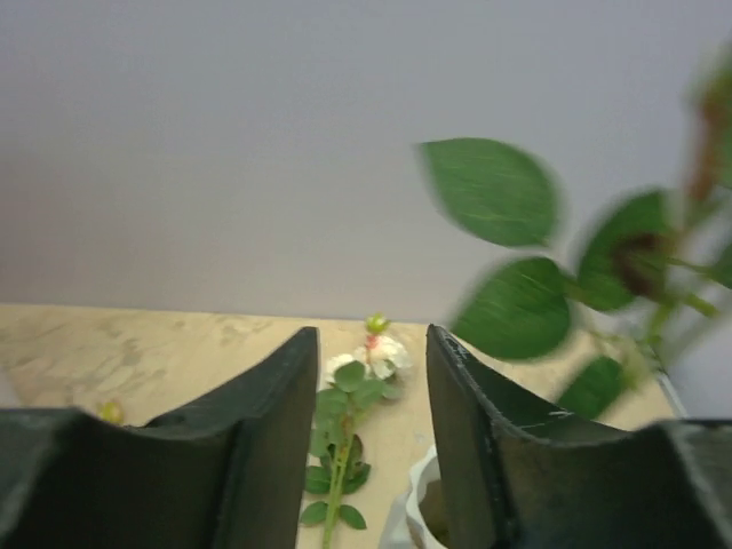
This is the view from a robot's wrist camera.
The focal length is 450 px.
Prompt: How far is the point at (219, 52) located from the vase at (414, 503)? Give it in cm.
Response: 41.0 cm.

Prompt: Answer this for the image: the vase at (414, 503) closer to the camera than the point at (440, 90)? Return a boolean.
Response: True

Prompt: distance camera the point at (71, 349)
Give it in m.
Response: 0.571 m.

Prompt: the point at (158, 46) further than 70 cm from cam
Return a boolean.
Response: False

